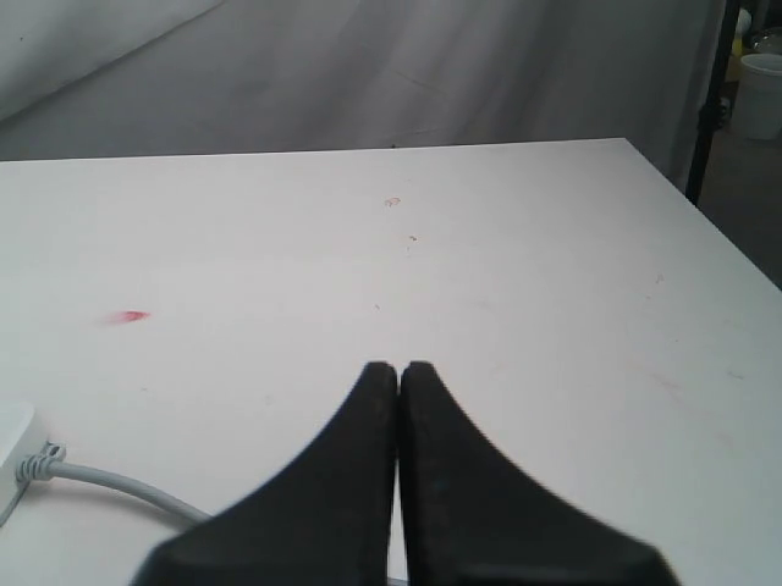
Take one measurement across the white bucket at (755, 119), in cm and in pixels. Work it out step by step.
True size ≈ 35.5 cm
Opposite edges: (756, 55), (756, 138)
Apparent size = 138 − 55 = 83 px
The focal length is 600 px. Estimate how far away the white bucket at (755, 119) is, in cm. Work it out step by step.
Depth = focal length × true size / apparent size = 600 × 35.5 / 83 = 256.6 cm
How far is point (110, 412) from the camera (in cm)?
35.3
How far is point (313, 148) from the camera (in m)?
0.979
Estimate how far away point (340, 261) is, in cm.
48.5
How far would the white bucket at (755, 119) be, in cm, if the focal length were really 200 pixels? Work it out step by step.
Depth = focal length × true size / apparent size = 200 × 35.5 / 83 = 85.5 cm
